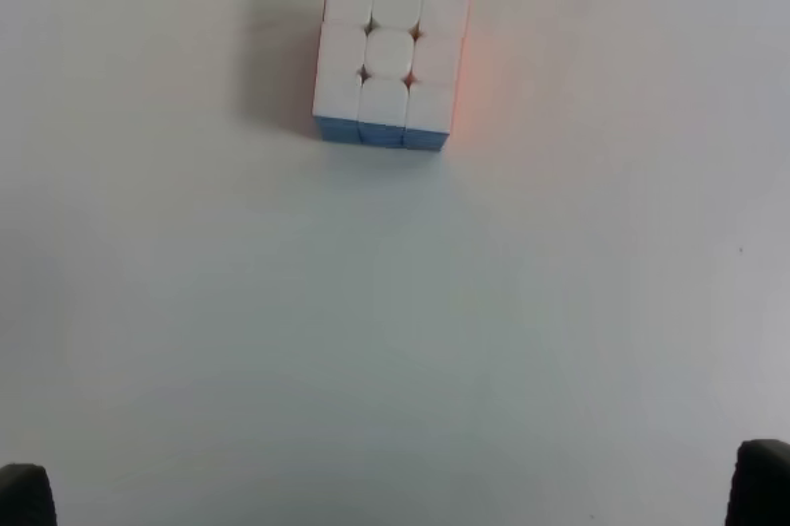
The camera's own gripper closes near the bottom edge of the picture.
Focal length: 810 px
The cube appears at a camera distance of 32.0 cm.
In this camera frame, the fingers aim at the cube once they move up.
